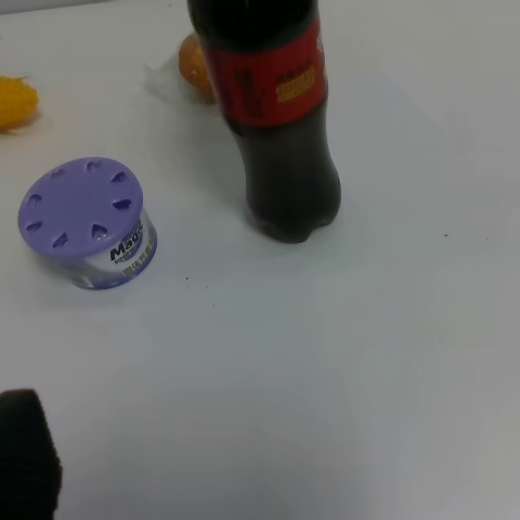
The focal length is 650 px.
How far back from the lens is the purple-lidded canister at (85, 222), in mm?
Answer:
approx. 414 mm
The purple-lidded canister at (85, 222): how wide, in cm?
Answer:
approx. 7.2 cm
